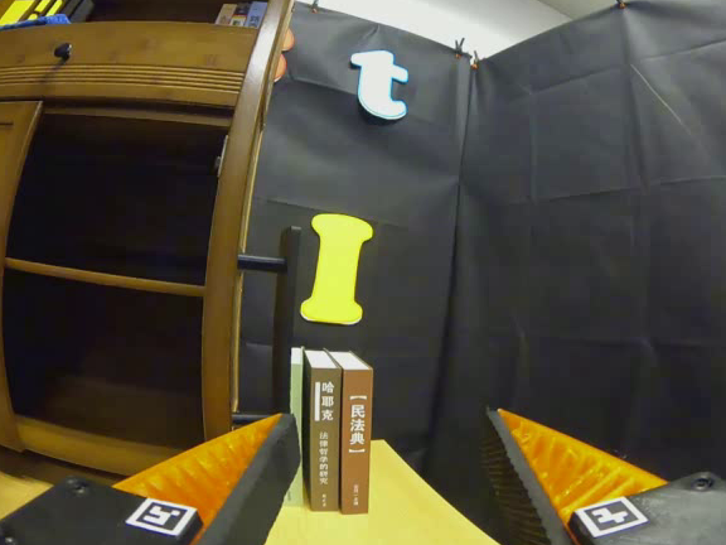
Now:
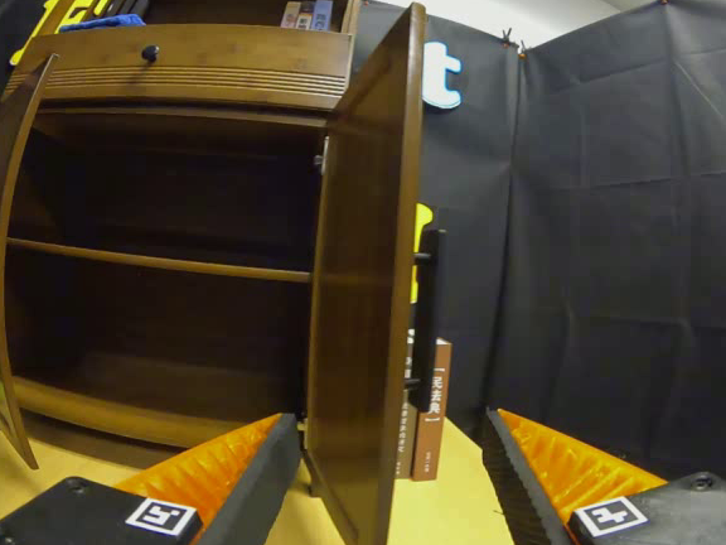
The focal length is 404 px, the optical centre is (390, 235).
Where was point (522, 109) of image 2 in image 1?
[472, 120]
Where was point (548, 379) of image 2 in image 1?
[499, 403]
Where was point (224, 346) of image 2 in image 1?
[147, 366]
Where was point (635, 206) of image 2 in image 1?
[589, 218]
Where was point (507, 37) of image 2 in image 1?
[459, 47]
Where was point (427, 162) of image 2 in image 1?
[368, 175]
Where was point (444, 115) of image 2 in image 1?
[388, 126]
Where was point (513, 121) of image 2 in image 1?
[462, 134]
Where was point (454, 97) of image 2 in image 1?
[399, 108]
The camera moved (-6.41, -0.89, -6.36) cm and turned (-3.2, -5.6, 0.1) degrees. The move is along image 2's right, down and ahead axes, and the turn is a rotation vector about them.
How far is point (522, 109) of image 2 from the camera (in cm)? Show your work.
In image 1: (472, 120)
Lens distortion: too large to triangulate
Estimated depth ≈ 126.8 cm
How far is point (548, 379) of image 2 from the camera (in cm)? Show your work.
In image 1: (499, 403)
Lens distortion: too large to triangulate
Estimated depth ≈ 99.8 cm
